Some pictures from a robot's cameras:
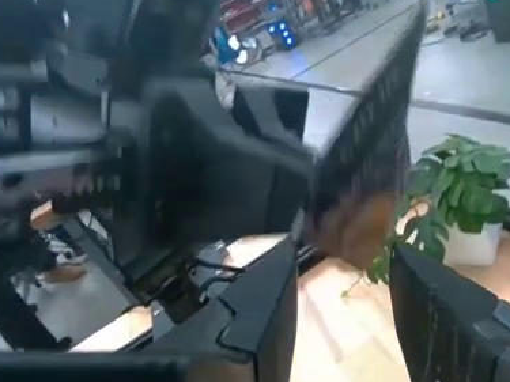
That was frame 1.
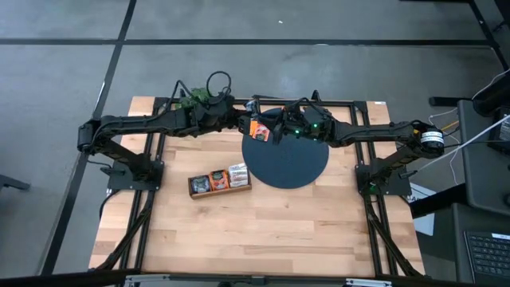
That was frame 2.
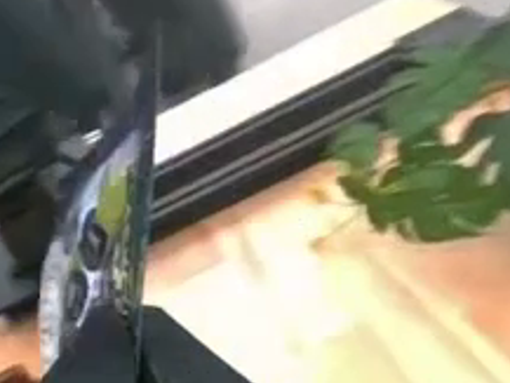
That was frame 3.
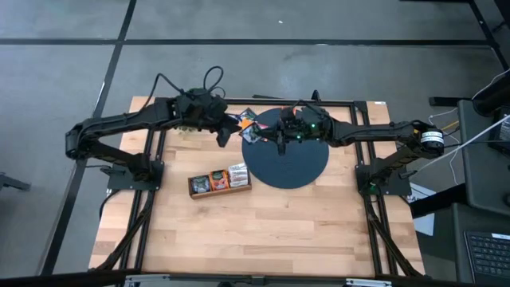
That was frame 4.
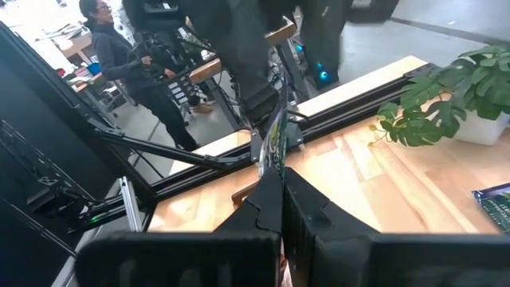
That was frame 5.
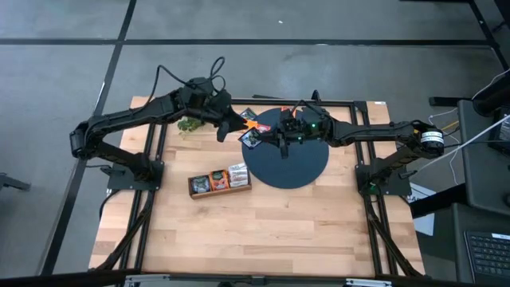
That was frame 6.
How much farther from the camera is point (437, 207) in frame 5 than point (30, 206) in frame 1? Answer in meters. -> 0.204 m.
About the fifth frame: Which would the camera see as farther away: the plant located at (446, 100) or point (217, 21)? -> The plant located at (446, 100).
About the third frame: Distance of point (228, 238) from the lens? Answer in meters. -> 0.566 m.
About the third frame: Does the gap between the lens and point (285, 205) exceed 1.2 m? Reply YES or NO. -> NO.
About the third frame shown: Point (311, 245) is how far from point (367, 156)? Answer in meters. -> 0.078 m.
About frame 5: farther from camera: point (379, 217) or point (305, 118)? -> Point (305, 118).
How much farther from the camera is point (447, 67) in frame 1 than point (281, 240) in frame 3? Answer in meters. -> 2.549 m.
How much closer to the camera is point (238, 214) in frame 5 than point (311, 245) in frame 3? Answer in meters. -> 0.467 m.
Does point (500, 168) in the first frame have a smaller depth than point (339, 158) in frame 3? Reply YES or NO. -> YES.
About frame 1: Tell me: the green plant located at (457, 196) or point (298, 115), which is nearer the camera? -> Point (298, 115).
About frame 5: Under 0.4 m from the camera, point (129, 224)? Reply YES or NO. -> NO.
